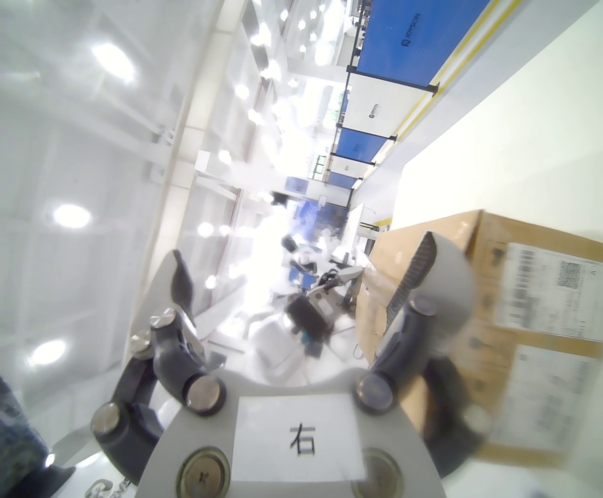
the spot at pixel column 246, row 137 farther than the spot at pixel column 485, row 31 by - 15.9 feet
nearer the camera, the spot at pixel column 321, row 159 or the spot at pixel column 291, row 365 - the spot at pixel column 291, row 365
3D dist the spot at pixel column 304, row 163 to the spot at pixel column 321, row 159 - 1.8 feet
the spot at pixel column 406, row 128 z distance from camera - 12.1 feet
